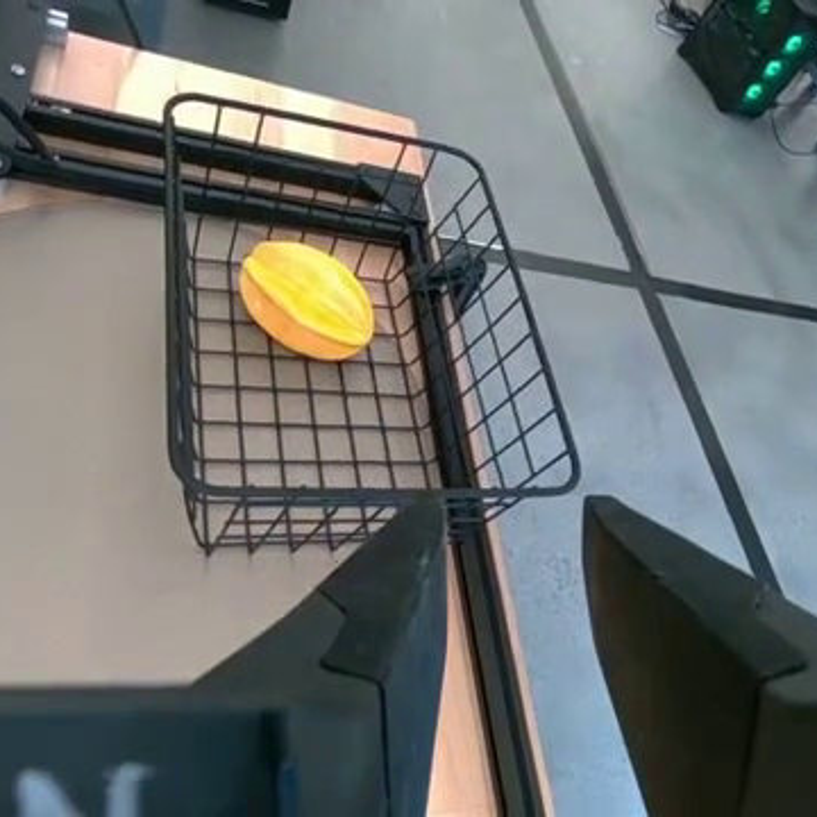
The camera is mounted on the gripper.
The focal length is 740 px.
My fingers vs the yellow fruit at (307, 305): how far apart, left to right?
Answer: It's 107 mm to the left.
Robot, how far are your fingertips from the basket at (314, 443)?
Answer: Approximately 406 mm.
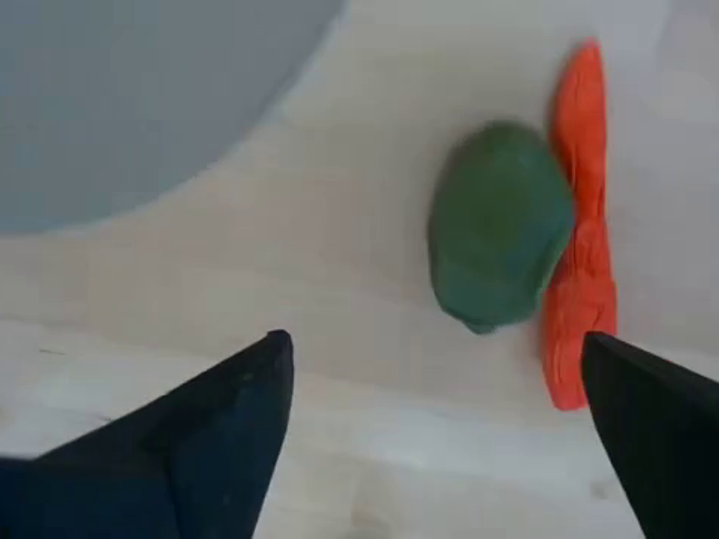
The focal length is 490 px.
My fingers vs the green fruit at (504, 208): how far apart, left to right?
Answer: It's 22 mm to the right.
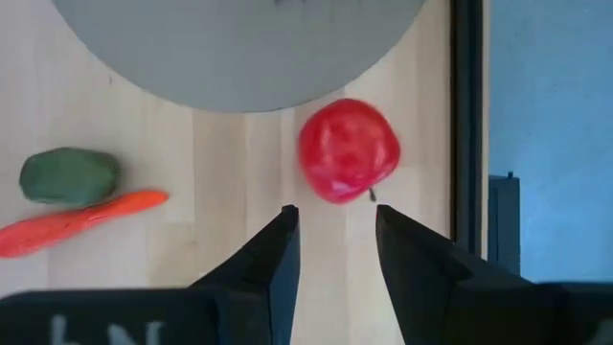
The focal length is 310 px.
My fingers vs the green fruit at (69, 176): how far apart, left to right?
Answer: It's 193 mm to the left.
